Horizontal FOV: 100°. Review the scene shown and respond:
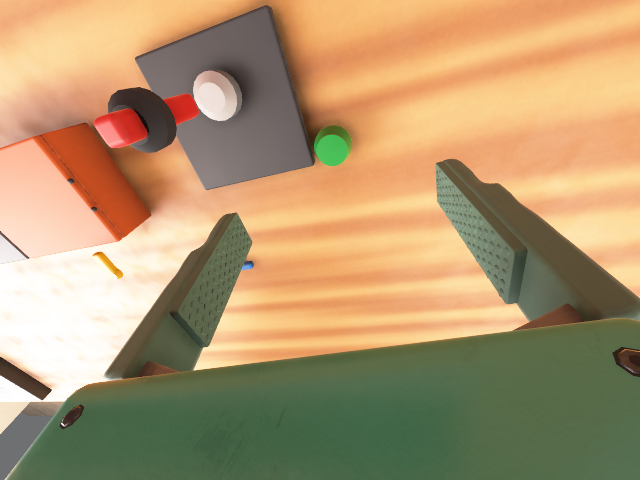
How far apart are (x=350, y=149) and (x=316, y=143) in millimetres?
25

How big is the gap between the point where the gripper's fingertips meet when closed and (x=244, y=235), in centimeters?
5.3

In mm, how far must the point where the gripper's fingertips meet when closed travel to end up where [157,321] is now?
94

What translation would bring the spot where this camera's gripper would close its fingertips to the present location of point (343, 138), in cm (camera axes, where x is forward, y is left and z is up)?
(4.2, -0.9, 5.3)

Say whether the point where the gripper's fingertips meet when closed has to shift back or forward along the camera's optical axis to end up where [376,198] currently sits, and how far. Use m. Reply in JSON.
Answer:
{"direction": "forward", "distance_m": 0.086}

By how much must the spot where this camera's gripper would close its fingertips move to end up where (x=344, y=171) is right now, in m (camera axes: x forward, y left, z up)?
(0.076, -0.013, 0.038)

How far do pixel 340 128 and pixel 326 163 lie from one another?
2.6 centimetres

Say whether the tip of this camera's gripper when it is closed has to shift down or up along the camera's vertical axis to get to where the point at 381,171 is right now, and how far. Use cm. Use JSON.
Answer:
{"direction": "up", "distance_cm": 3.8}

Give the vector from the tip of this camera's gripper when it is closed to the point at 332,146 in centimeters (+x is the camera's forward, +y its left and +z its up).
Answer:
(4.2, -0.1, 4.7)

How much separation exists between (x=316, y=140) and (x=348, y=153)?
2.5cm

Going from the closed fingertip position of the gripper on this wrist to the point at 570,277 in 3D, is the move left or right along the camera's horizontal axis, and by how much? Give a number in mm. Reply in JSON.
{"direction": "right", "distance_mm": 49}

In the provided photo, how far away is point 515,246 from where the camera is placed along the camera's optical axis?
2.89 inches

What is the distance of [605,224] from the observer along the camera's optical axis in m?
0.221

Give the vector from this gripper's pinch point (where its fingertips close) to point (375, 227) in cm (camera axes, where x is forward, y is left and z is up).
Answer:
(10.3, -4.3, -0.6)

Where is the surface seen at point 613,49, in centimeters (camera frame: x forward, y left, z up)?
(15.9, -17.3, 11.2)

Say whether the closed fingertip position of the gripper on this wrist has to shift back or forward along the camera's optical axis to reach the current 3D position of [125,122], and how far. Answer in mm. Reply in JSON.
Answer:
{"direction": "back", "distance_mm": 41}

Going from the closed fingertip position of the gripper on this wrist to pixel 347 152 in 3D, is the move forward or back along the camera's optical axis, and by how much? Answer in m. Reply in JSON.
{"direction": "forward", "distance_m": 0.044}

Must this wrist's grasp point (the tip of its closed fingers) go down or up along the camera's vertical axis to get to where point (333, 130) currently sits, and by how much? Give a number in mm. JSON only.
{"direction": "up", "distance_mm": 58}

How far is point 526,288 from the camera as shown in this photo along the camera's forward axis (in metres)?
0.076

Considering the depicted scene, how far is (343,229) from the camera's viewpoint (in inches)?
9.96
